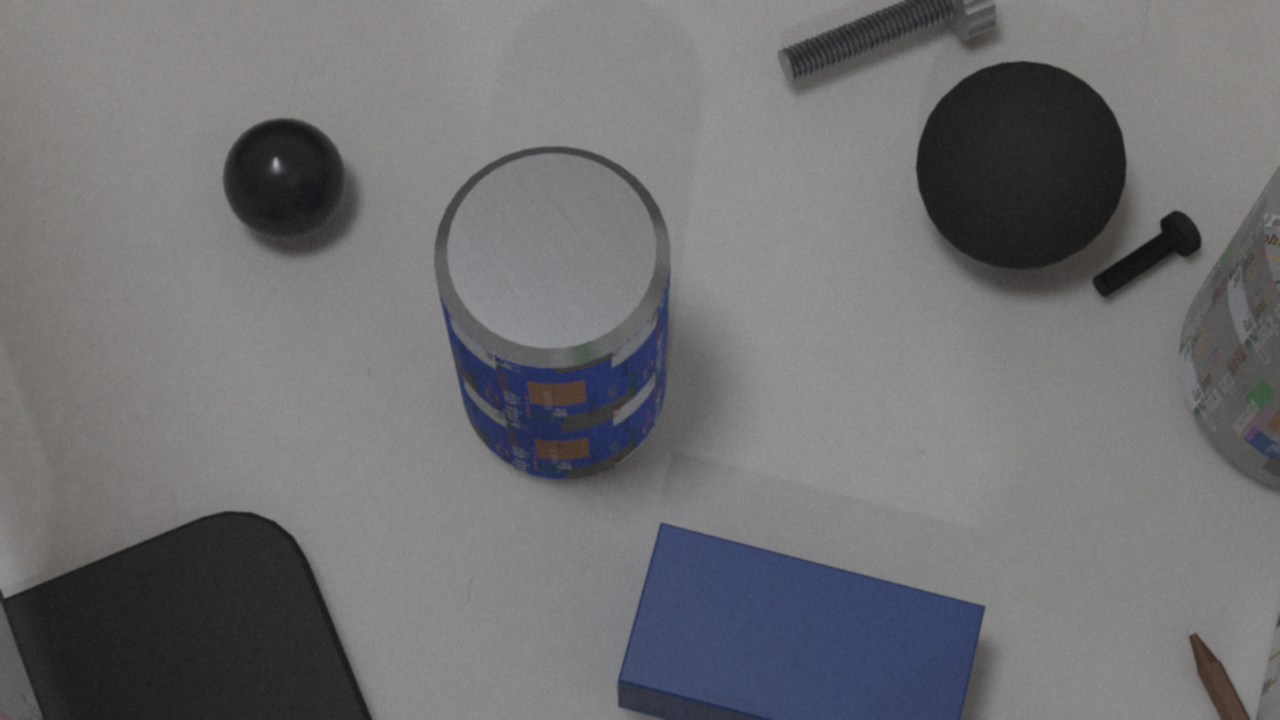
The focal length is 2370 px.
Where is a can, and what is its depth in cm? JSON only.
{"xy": [556, 309], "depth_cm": 65.1}
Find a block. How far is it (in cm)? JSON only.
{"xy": [789, 639], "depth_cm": 70.3}
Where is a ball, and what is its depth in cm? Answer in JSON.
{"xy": [1021, 165], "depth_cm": 72.9}
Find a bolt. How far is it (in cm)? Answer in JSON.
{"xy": [886, 30], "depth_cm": 79.3}
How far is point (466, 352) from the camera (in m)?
0.67
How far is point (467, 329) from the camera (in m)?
0.65
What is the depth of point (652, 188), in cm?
79.5
